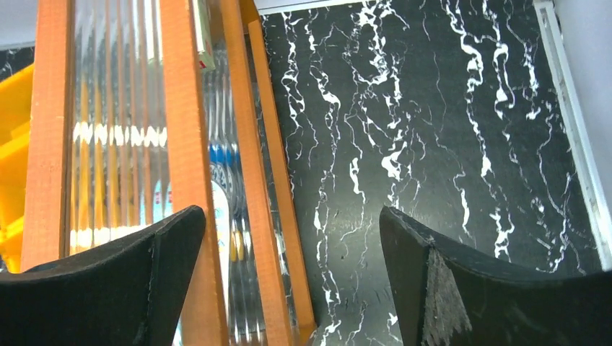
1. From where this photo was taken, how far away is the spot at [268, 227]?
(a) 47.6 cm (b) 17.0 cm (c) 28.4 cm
c
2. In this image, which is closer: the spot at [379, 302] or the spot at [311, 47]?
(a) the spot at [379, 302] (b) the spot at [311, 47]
a
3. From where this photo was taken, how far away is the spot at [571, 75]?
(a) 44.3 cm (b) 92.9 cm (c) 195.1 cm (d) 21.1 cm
a
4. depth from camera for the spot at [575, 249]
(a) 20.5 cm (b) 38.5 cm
b
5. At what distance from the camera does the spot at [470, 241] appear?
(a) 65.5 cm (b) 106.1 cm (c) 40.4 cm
c
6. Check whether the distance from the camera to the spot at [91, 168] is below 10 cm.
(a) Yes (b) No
b
